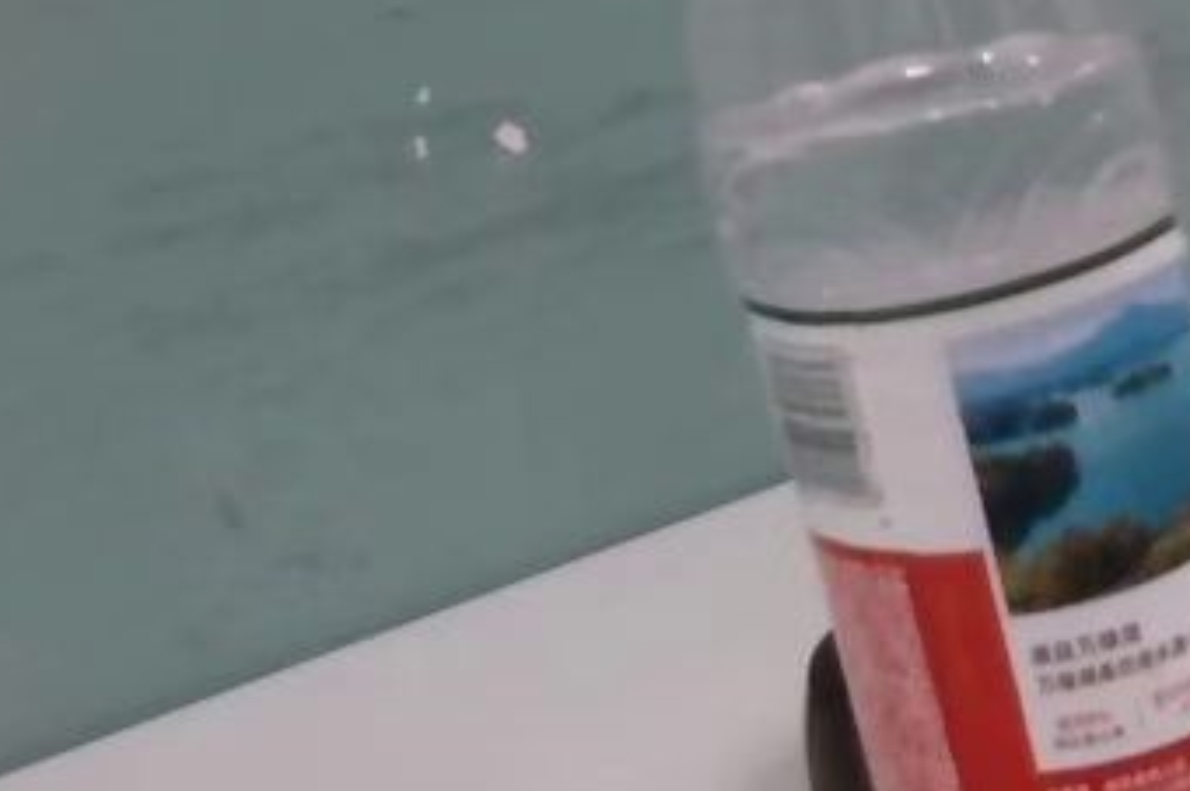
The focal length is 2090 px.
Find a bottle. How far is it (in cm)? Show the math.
Pixel: (929, 124)
Edge pixels: (744, 294), (1172, 199)
Apparent size = √((1172 - 744)² + (294 - 199)²) = 438 px
True size ≈ 5.9 cm
Distance from the camera = focal length · true size / apparent size = 2090 · 5.9 / 438 = 28.2 cm
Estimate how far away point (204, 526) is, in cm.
57.6
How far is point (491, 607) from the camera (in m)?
0.590
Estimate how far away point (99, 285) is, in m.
0.556
